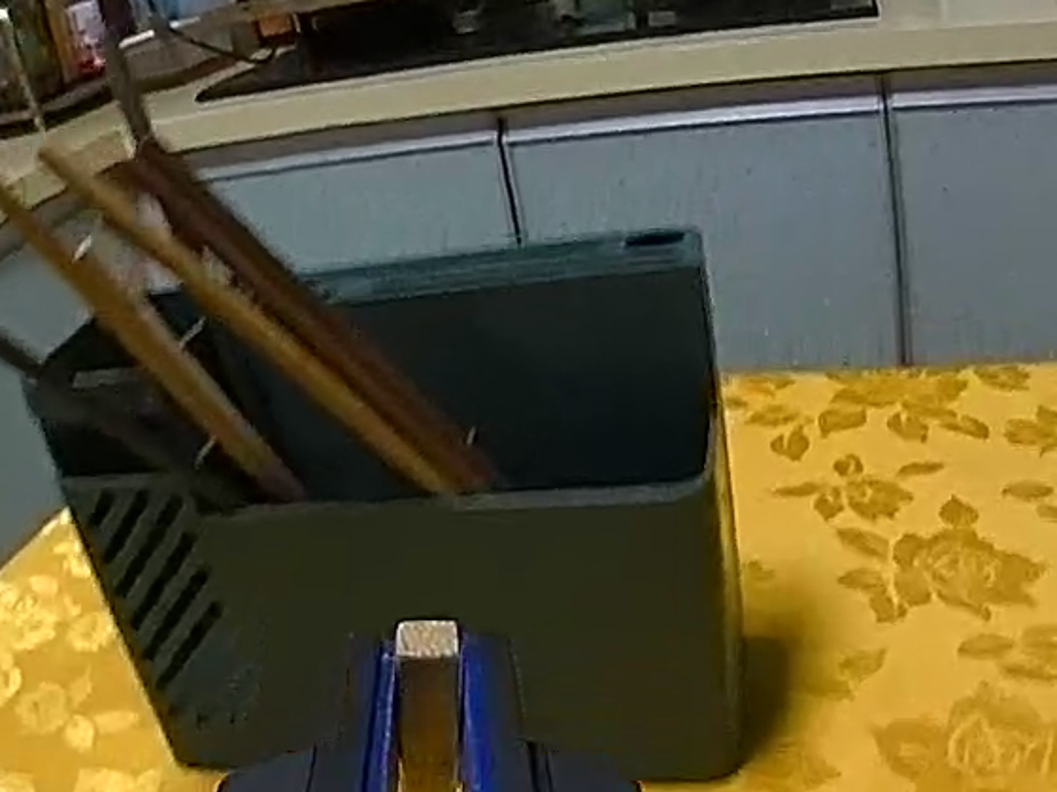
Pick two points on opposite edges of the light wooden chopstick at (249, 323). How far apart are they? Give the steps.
Physical span ~ 14.6 cm
Opposite edges: (44, 147), (448, 493)
Span in pixels = sqrt((448 - 44)**2 + (493 - 147)**2) = 532 px
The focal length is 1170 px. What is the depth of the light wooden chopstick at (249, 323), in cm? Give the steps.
Depth = focal length * physical span / span in pixels = 1170 * 14.6 / 532 = 32.1 cm
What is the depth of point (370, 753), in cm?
9.8
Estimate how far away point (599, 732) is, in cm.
35.4
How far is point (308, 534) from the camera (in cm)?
34.4
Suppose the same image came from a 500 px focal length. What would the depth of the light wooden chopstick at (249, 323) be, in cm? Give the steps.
Depth = focal length * physical span / span in pixels = 500 * 14.6 / 532 = 13.7 cm
